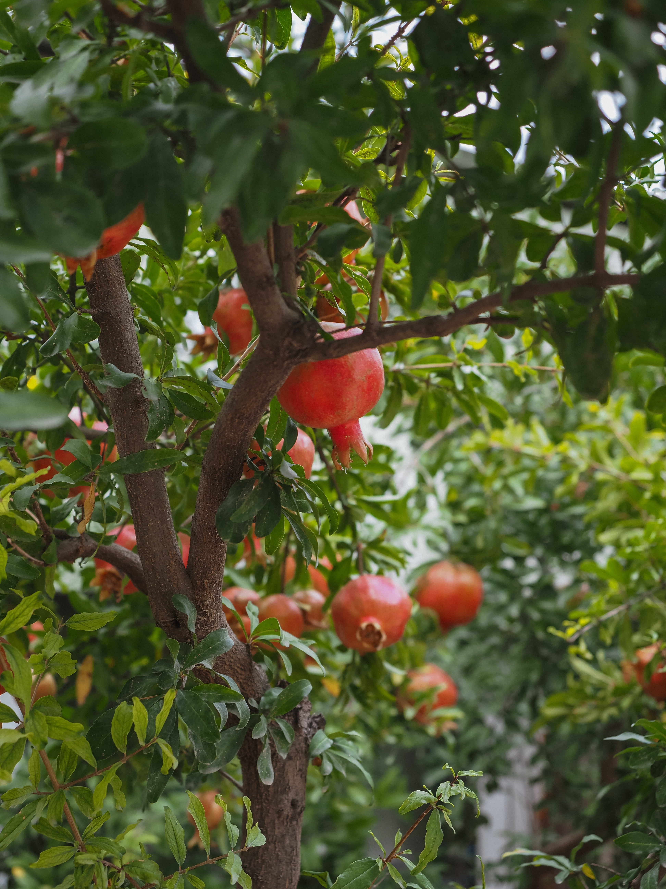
The ripe pomegranate at pixel (337, 396) appears at a camera distance of 83 cm.
The camera sees the tree trunk at pixel (280, 804) at a depth of 96 cm.
Point (405, 7) has a depth from the camera of 70 cm.
